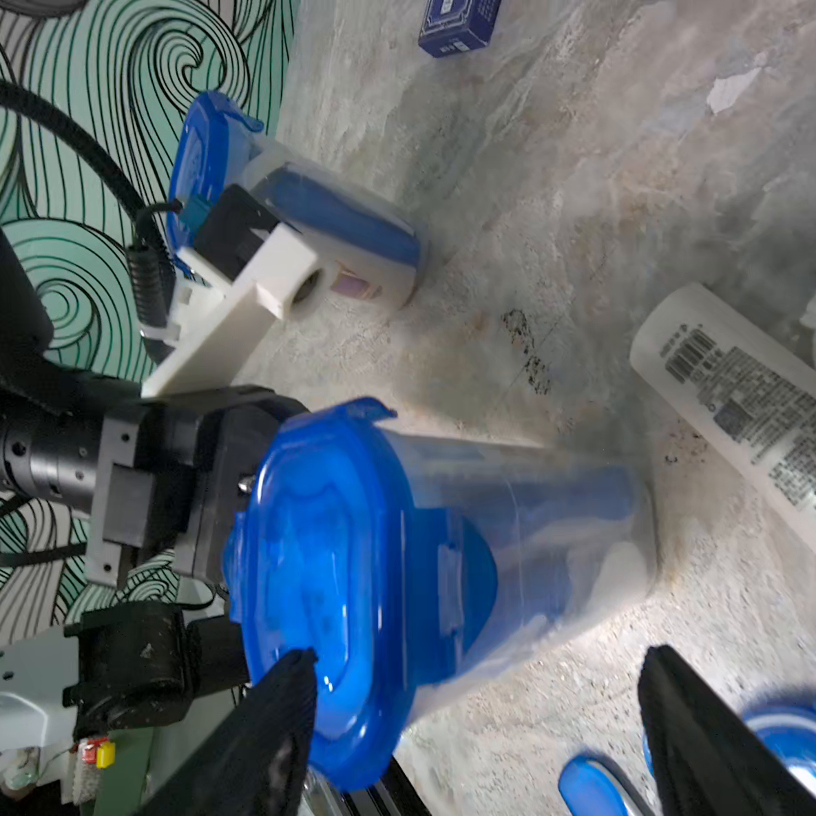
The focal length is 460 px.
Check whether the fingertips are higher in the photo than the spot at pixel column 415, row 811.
yes
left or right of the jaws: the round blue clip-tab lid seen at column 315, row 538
left
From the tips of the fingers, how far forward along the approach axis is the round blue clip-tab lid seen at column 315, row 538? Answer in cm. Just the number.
3.2
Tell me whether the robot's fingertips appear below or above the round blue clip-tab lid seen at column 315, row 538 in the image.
below
